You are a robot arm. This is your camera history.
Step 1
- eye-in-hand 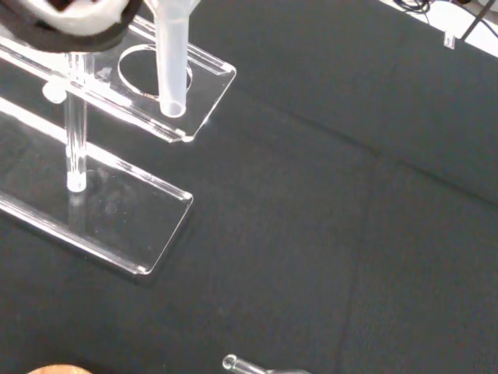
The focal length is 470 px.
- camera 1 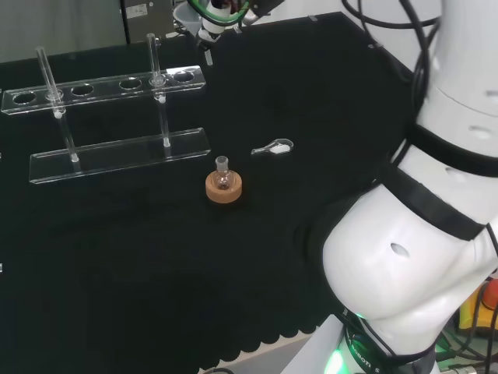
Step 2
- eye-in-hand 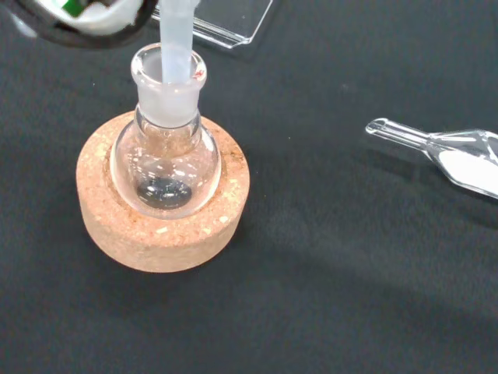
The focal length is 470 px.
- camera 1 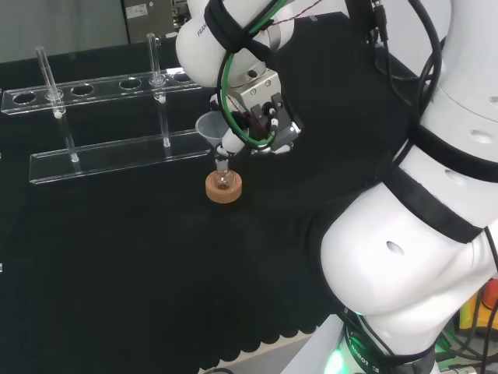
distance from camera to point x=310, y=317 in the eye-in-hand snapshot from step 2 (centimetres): 22.7
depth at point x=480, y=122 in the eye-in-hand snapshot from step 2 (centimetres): 33.3
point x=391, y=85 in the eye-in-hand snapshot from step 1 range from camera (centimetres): 67.8
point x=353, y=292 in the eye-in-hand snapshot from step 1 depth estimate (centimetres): 47.7
